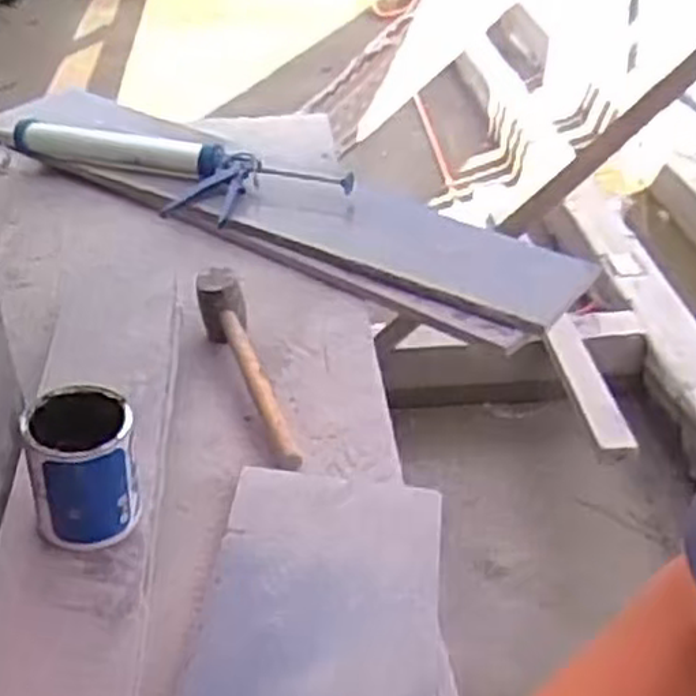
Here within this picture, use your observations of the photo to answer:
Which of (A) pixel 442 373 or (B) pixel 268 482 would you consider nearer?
(B) pixel 268 482

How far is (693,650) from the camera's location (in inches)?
16.49

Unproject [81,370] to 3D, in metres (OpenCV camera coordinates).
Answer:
(-0.322, 0.027, 1.092)

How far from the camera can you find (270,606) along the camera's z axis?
2.991 ft

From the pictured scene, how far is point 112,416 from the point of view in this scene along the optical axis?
887 millimetres

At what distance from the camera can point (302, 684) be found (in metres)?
0.841

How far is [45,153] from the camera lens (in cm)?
182.1

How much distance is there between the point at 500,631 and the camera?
1912mm

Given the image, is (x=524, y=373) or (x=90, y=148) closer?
(x=90, y=148)

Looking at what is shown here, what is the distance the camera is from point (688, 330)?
2.461 m

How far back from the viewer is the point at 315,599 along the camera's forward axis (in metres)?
0.927

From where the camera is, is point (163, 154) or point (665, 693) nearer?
point (665, 693)

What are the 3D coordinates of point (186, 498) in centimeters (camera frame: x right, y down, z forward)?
(-18.7, 17.4, 105.3)

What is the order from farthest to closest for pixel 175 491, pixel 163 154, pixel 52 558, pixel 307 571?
pixel 163 154
pixel 175 491
pixel 307 571
pixel 52 558

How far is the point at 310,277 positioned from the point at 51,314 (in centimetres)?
40.5

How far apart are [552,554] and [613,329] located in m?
0.712

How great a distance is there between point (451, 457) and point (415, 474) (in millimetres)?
128

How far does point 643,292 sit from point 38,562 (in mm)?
2057

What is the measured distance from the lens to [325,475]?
1071mm

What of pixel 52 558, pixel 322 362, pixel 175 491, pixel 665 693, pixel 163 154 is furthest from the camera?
pixel 163 154

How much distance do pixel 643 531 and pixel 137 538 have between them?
1559 mm

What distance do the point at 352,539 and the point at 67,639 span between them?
12.95 inches

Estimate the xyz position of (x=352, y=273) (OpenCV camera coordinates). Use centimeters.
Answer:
(0.5, -11.2, 141.7)
